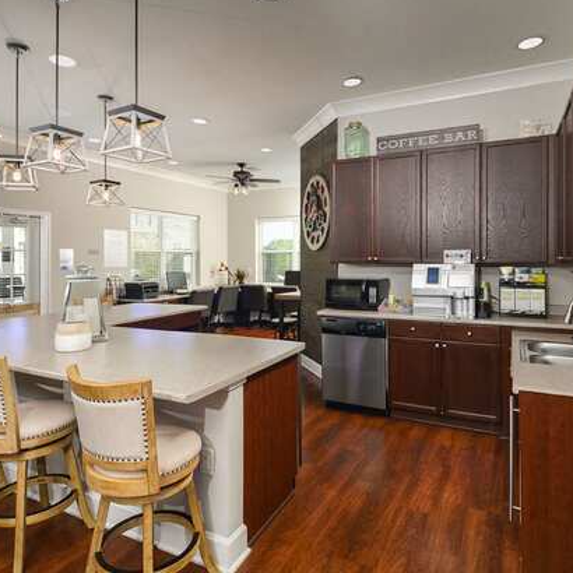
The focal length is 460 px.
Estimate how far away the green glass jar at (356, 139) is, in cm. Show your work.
Opposite edges: (355, 120), (355, 157)
Physical size ≈ 34.9 cm
Apparent size = 157 - 120 = 37 px
Distance from the camera = focal length * physical size / apparent size = 460 * 34.9 / 37 = 433.9 cm
